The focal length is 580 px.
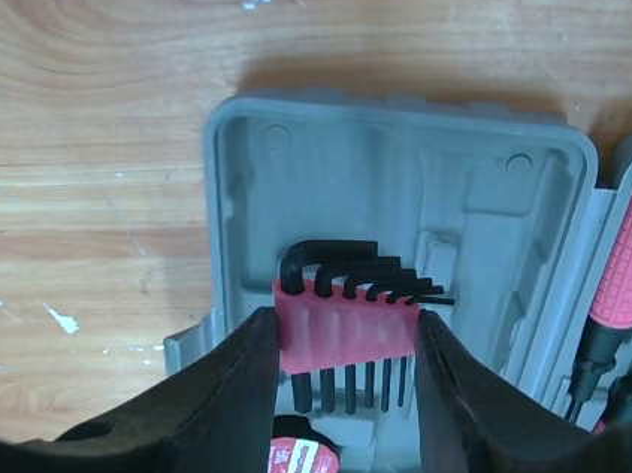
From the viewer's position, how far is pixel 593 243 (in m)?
0.188

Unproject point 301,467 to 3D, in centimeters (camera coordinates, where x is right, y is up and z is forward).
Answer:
(-0.7, -10.7, 26.7)

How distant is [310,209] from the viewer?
21.2 centimetres

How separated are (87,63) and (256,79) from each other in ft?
0.181

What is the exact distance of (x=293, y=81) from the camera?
0.635ft

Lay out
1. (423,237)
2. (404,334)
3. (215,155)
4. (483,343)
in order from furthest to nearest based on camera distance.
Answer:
(483,343) → (423,237) → (215,155) → (404,334)

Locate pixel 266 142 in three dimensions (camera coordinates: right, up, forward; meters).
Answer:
(-0.016, 0.032, 0.200)

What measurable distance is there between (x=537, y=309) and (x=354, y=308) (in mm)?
103

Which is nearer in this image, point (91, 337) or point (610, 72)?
point (610, 72)

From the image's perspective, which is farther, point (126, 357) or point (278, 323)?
point (126, 357)

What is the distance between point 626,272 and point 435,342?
10.9 cm

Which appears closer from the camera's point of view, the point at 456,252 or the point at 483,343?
the point at 456,252

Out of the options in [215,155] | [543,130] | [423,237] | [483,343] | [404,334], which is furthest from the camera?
[483,343]

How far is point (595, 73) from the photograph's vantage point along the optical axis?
180 mm

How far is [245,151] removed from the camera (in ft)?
0.660

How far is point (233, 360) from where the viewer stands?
11.0 cm

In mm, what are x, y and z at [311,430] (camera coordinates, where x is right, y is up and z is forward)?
(-2, -87, 258)

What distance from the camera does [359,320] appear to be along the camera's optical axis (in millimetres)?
137

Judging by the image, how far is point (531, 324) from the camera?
211mm

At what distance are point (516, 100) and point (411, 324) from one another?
0.094 meters

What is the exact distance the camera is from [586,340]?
21.2 cm

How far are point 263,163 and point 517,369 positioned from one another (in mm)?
127

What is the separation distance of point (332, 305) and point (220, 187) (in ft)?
0.252
